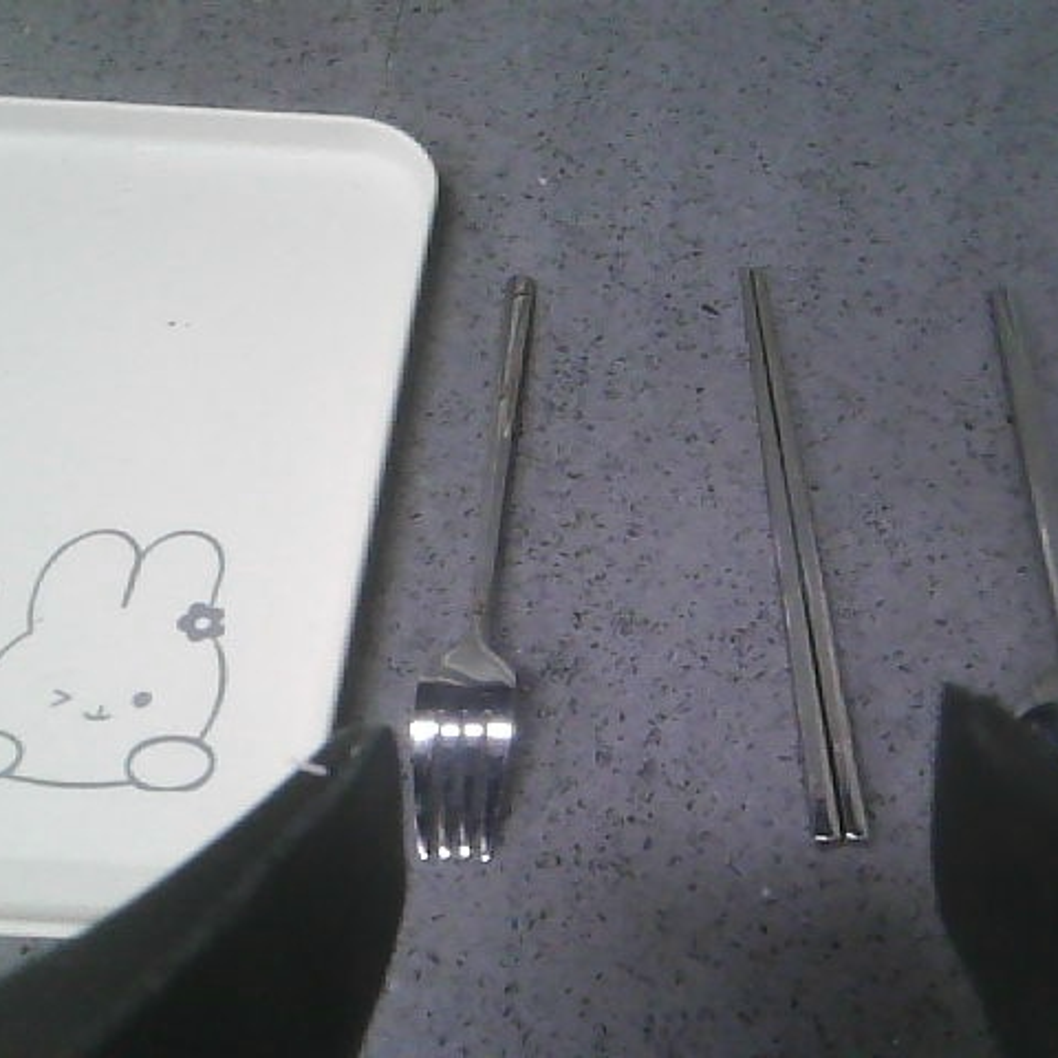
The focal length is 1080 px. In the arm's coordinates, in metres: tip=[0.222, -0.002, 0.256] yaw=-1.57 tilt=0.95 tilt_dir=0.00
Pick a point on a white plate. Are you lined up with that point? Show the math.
White plate: pixel (188, 281)
Spot straight below the gripper: (685, 1025)
Error right in the picture ~ -0.153 m
Error up in the picture ~ 0.216 m
Picture right, in the arm's axes = (cos(yaw), sin(yaw)) = (cos(-1.57), sin(-1.57)) = (0.001, -1.000)
Picture up, in the arm's axes = (-sin(yaw), cos(yaw)) = (1.000, 0.001)
Move = error right * picture right + error up * picture up = -0.153 * (0.001, -1.000) + 0.216 * (1.000, 0.001) = (0.216, 0.153) m
Goal = tip + move = (0.222, -0.002) + (0.216, 0.153) = (0.438, 0.151) m
Distance to move = sqrt(0.216**2 + 0.153**2) = 0.265 m
Lined up (within 0.02 m)? 0.265 >= 0.02, so no
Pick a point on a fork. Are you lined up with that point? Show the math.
Fork: pixel (463, 717)
Spot straight below the gripper: (685, 1025)
Error right in the picture ~ -0.054 m
Error up in the picture ~ 0.068 m
Picture right, in the arm's axes = (cos(yaw), sin(yaw)) = (cos(-1.57), sin(-1.57)) = (0.001, -1.000)
Picture up, in the arm's axes = (-sin(yaw), cos(yaw)) = (1.000, 0.001)
Move = error right * picture right + error up * picture up = -0.054 * (0.001, -1.000) + 0.068 * (1.000, 0.001) = (0.068, 0.054) m
Goal = tip + move = (0.222, -0.002) + (0.068, 0.054) = (0.290, 0.052) m
Distance to move = sqrt(0.068**2 + 0.054**2) = 0.087 m
Lined up (within 0.02 m)? 0.087 >= 0.02, so no
